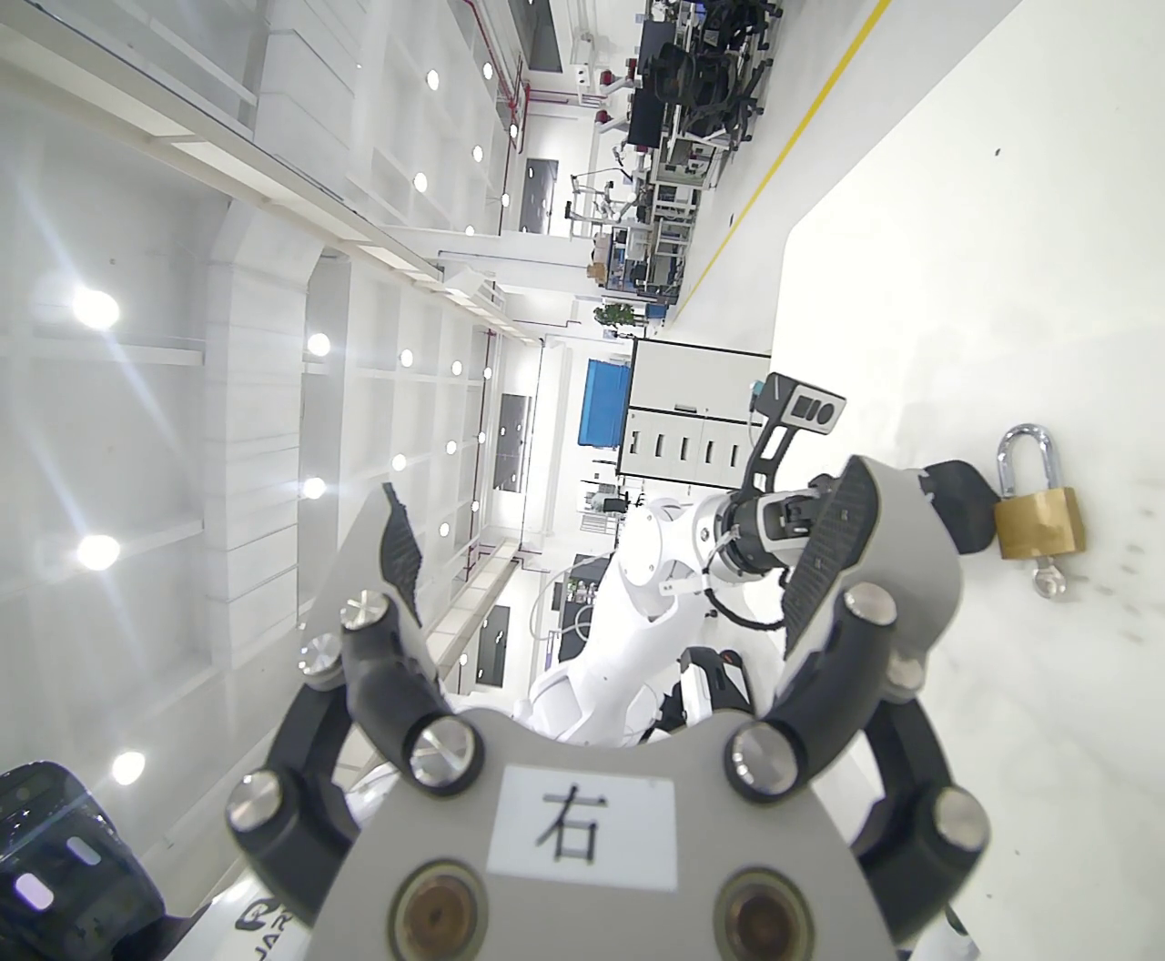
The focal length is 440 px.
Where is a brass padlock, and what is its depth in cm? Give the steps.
Location: (1041, 525)
Endpoints: (1022, 424), (1052, 597)
Size in pixels = sqrt((1052 - 1022)**2 + (597 - 424)**2) = 176 px
True size ~ 11.0 cm
Depth = focal length * true size / size in pixels = 440 * 11.0 / 176 = 27.5 cm
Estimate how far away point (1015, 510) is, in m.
0.275
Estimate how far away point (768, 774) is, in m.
0.061
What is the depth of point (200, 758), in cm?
353.7
